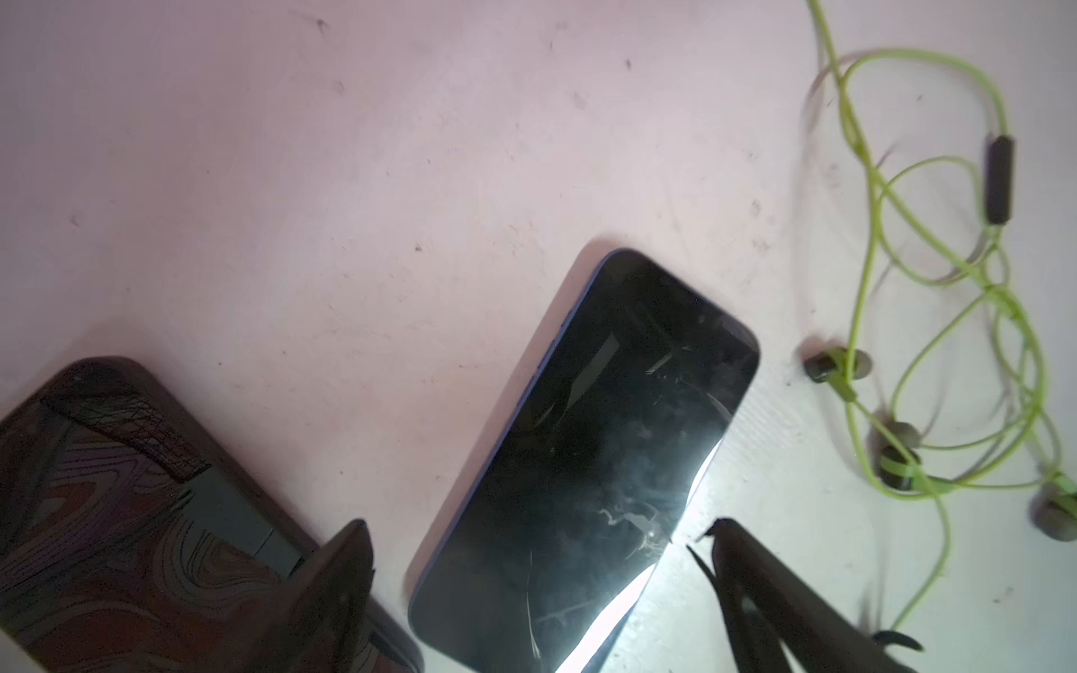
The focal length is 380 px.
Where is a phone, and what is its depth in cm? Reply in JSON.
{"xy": [529, 590], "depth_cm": 13.6}
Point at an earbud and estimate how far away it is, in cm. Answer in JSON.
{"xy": [820, 365], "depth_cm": 15.3}
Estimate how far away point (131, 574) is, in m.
0.115
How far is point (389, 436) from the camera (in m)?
0.132
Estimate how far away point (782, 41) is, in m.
0.159
